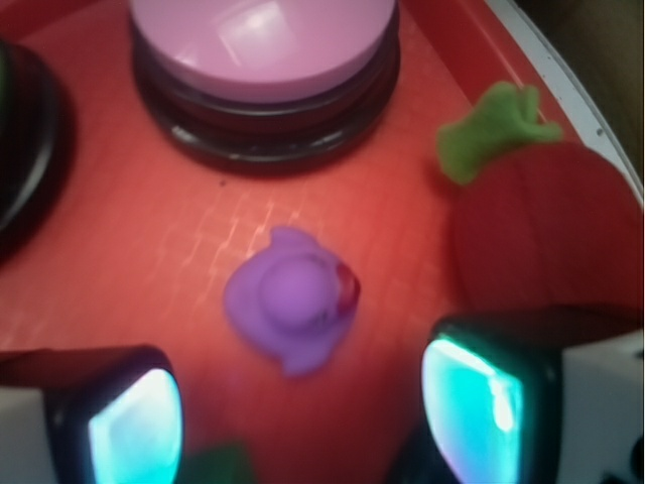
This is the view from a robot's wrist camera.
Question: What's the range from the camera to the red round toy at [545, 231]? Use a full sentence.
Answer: The red round toy at [545, 231] sits 67 mm from the camera.

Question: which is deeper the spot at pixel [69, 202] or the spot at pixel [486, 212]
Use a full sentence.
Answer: In this photo, of the spot at pixel [69, 202] and the spot at pixel [486, 212], the more distant one is the spot at pixel [69, 202].

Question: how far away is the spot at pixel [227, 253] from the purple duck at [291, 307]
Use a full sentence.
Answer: distance from the purple duck at [291, 307] to the spot at pixel [227, 253] is roughly 33 mm

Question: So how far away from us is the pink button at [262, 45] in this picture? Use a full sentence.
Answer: Along the camera's viewing axis, the pink button at [262, 45] is 81 mm out.

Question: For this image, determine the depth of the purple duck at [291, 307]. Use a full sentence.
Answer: The purple duck at [291, 307] has a depth from the camera of 74 mm.

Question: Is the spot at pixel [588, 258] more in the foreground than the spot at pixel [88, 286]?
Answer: Yes.

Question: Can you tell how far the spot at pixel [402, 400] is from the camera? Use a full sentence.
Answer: From the viewpoint of this photo, the spot at pixel [402, 400] is 91 mm away.

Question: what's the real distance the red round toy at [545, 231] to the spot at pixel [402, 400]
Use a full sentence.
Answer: As the crow flies, the red round toy at [545, 231] to the spot at pixel [402, 400] is 57 mm.

